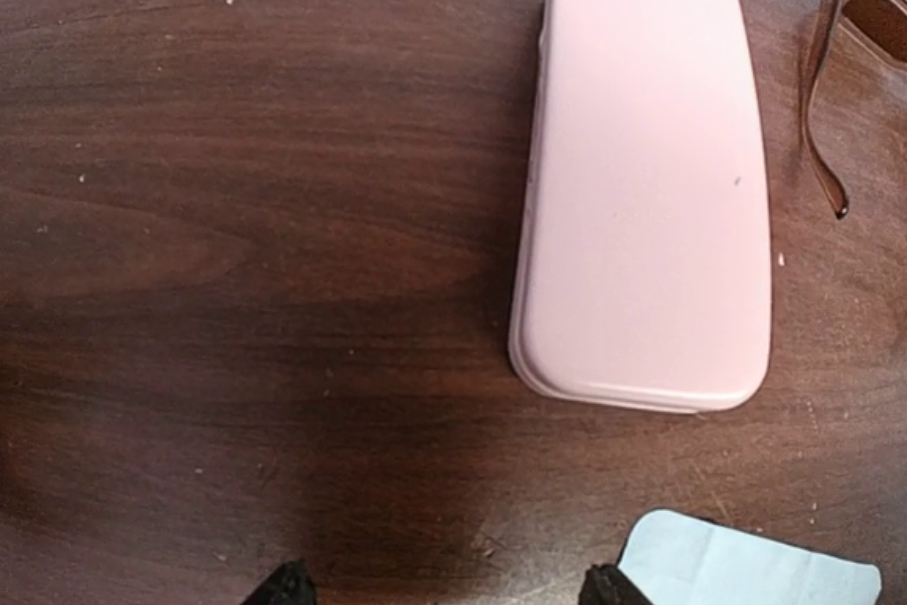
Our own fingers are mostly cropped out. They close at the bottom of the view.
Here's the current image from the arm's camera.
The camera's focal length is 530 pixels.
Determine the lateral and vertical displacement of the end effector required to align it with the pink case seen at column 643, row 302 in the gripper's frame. 4.9 centimeters to the right / 3.8 centimeters up
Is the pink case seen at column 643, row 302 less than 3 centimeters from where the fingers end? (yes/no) no
